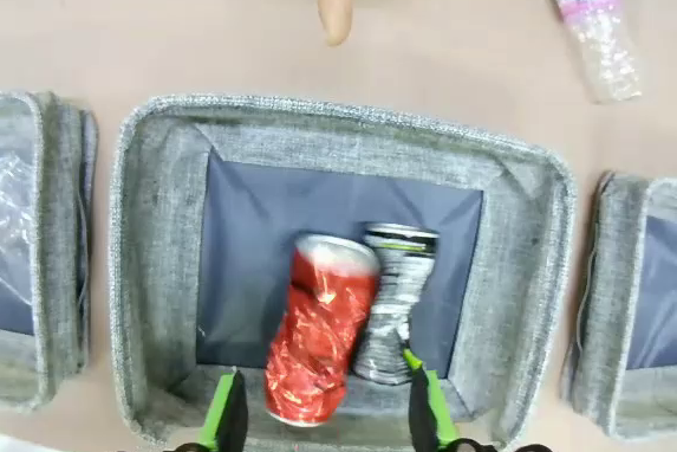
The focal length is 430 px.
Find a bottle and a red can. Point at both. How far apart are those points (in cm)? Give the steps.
Bottle: at (597, 40), depth: about 25.3 cm
Red can: at (317, 329), depth: about 25.9 cm
Offset in the image plane: about 32.9 cm
Depth offset = 25.9 - 25.3 = 0.6 cm
Straight-line distance = sqrt(offset in the image plane^2 + depth offset^2) = sqrt(32.9^2 + 0.6^2) = 32.9 cm
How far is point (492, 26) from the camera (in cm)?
28.0
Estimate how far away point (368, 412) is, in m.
0.336
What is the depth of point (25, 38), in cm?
27.2
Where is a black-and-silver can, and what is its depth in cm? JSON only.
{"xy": [392, 302], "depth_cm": 27.9}
